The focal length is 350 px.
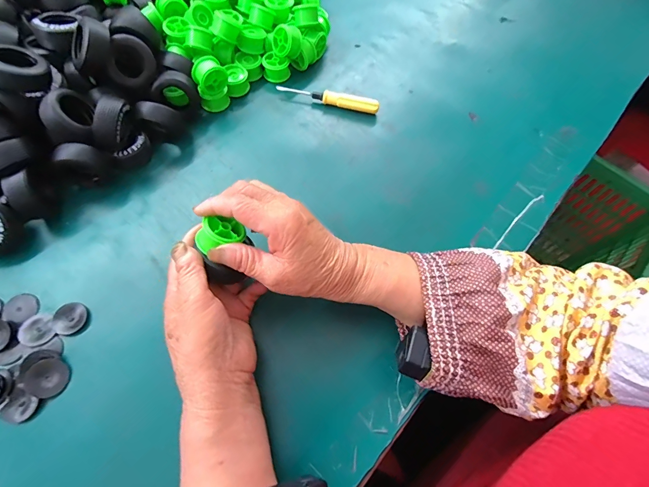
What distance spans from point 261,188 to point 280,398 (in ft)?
0.589

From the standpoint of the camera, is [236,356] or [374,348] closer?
[236,356]

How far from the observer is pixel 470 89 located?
454 millimetres

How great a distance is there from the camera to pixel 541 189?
0.384 meters

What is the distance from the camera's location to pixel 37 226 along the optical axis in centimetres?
33.8

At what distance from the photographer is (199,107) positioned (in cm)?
41.0

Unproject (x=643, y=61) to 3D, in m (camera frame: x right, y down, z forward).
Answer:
(0.444, -0.253, 0.481)

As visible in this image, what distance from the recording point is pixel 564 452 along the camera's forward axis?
0.196 m

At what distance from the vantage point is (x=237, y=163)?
0.383m

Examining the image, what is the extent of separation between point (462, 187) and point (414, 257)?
0.144m

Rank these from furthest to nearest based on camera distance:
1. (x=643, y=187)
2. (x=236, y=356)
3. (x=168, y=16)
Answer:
(x=643, y=187), (x=168, y=16), (x=236, y=356)

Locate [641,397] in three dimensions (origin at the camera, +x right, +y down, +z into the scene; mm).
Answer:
(189, 92, 207)

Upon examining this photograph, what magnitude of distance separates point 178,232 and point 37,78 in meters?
0.185

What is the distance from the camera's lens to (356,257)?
0.890 ft

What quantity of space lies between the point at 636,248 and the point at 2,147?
3.483 ft

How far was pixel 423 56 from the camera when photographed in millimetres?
477

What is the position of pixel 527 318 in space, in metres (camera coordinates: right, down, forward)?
(0.147, 0.054, 0.251)

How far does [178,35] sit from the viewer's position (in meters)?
0.401

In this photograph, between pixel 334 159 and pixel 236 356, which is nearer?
pixel 236 356

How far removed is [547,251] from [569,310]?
97.2 centimetres

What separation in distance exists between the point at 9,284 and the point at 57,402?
0.392 ft

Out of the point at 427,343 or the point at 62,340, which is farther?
the point at 62,340

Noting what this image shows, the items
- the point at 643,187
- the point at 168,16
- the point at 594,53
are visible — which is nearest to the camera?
the point at 168,16
